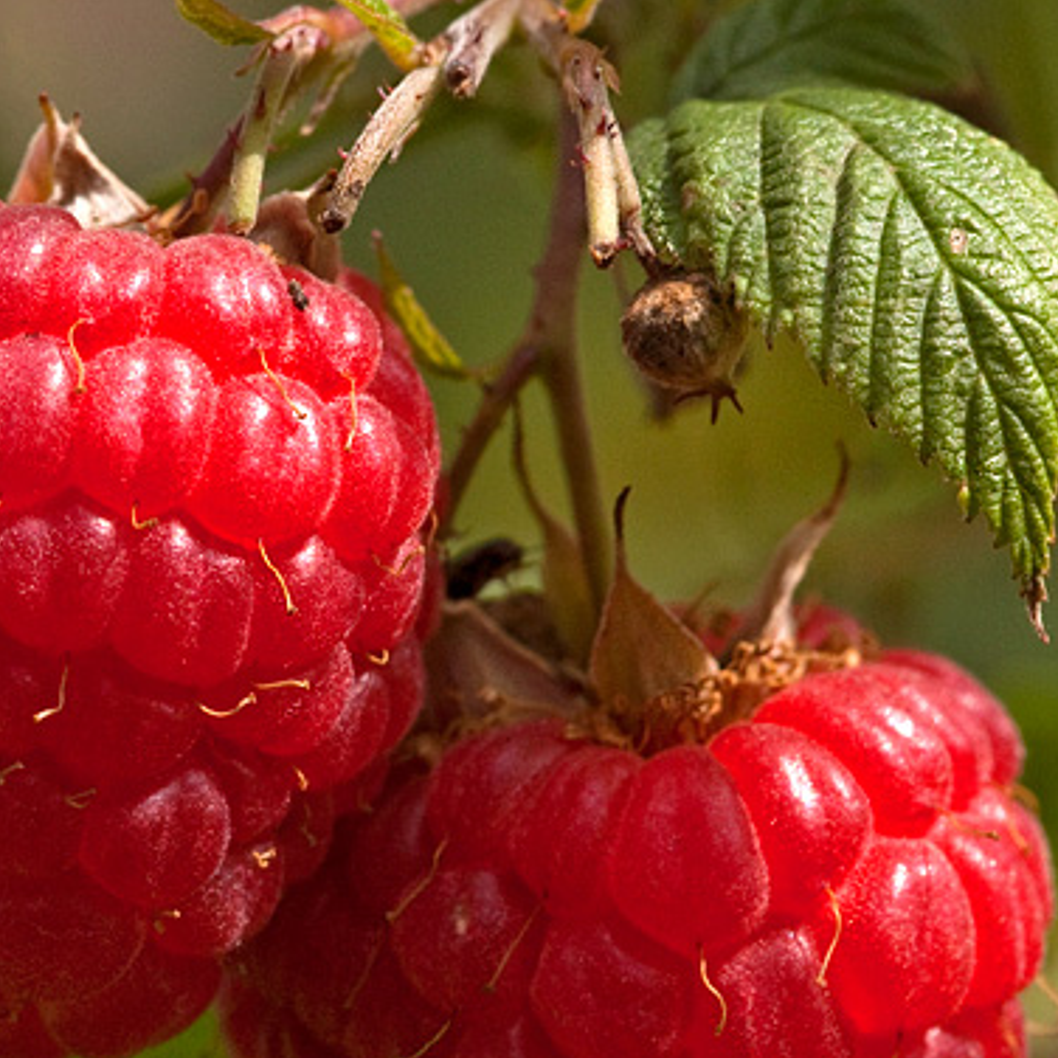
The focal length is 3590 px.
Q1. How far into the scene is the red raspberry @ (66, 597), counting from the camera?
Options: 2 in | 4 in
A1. 4 in

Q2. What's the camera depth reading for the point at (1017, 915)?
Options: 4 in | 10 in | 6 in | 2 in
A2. 4 in

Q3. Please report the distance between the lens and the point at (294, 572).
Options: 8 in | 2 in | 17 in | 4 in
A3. 4 in

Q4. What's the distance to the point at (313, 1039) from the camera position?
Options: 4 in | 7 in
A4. 4 in

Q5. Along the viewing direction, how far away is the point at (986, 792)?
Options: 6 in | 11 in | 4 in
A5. 4 in

